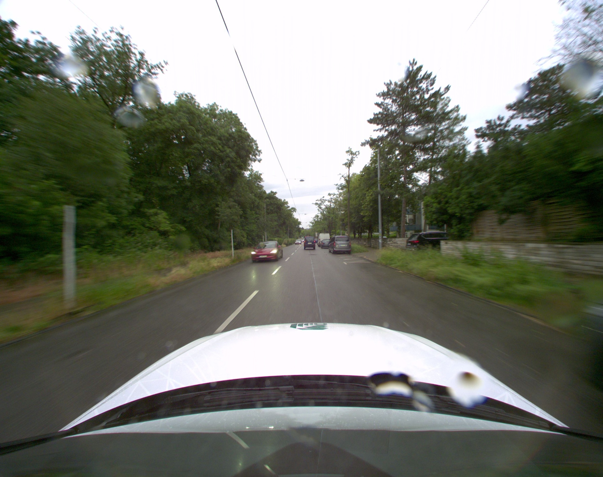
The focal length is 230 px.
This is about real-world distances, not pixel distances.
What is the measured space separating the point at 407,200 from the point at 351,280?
1801cm

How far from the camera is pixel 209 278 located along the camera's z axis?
9.32 m

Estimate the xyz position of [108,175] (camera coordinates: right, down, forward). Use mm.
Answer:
(-4754, -1468, 5447)

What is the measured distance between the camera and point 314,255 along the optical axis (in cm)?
1940

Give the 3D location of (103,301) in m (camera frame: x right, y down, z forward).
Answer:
(-5.01, 1.57, 5.58)

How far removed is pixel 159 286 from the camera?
7637 mm

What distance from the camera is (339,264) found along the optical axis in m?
13.3

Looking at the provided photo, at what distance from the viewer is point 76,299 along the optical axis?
17.5ft

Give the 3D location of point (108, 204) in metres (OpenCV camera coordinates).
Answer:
(-11.43, -1.85, 13.06)

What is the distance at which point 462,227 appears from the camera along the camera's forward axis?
12.7 meters

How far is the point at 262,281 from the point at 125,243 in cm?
1257

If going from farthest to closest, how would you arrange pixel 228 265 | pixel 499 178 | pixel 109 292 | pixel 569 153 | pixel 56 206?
pixel 228 265, pixel 499 178, pixel 56 206, pixel 569 153, pixel 109 292

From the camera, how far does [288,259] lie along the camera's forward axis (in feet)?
53.4

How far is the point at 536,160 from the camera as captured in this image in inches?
252

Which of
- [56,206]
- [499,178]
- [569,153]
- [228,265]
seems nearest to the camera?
[569,153]

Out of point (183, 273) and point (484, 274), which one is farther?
point (183, 273)

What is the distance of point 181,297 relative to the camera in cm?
631

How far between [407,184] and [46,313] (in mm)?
25327

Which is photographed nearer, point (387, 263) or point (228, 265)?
point (387, 263)

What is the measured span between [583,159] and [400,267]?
6.58 meters

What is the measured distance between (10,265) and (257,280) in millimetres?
8997

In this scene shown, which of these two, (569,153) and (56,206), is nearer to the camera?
(569,153)

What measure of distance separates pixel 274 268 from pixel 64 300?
760cm
